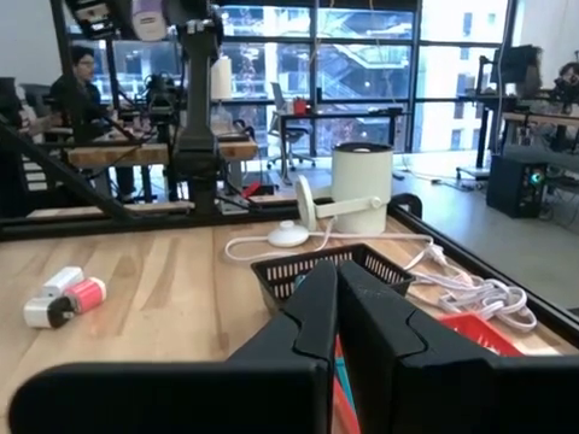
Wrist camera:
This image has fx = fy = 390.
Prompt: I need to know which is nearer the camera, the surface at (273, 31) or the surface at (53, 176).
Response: the surface at (53, 176)

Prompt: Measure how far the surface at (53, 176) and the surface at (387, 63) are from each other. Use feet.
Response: around 14.7ft

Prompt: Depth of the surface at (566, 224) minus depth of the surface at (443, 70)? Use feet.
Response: around -5.4ft

